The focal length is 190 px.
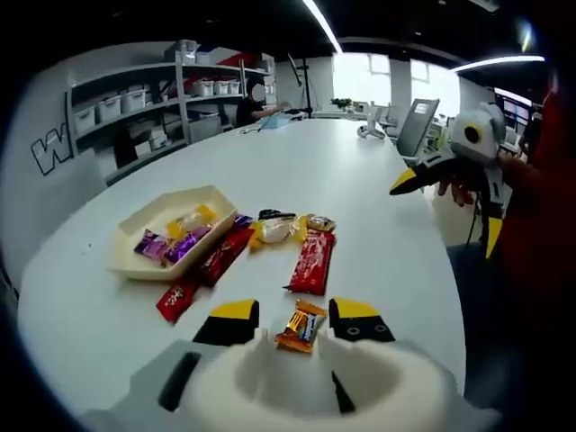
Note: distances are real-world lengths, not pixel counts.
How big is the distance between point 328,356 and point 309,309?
5.9cm

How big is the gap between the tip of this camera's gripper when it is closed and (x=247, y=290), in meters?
0.06

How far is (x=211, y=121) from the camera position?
7.262ft

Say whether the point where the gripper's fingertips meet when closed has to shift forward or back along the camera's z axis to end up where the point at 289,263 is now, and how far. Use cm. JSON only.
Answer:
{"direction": "forward", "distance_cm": 6.7}

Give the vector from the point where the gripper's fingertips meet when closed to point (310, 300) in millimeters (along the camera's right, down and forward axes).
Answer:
(19, 21, 28)

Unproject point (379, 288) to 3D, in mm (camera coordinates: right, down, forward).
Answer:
(81, 66, 152)

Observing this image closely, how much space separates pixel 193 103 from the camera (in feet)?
7.42

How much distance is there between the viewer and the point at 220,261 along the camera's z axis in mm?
183

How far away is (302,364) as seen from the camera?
0.344ft

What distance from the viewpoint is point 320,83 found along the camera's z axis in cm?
428.8

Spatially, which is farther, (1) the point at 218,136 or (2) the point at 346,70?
(2) the point at 346,70

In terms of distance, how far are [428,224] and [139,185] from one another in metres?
0.79

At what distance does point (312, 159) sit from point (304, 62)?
6.203 ft

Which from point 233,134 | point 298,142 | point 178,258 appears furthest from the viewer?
point 233,134

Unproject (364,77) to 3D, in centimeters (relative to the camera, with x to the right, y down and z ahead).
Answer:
(194.9, -373.0, 381.5)

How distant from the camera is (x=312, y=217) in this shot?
0.785 feet

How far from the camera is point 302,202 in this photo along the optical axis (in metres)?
0.30

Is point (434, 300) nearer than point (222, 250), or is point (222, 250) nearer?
point (434, 300)

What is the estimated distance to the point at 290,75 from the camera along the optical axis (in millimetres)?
4096

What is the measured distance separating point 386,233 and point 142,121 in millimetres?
3004

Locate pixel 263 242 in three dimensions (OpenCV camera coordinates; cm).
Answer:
(-3.2, 2.9, 21.4)

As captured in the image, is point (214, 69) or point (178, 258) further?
point (214, 69)

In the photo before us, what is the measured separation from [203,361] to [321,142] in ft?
2.33

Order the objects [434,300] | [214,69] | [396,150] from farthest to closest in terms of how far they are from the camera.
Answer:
[214,69], [396,150], [434,300]

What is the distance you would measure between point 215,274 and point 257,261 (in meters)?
0.05

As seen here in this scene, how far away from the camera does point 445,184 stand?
229 millimetres

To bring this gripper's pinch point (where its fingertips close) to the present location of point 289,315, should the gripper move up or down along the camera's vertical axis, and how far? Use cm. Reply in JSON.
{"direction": "down", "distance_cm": 3.0}
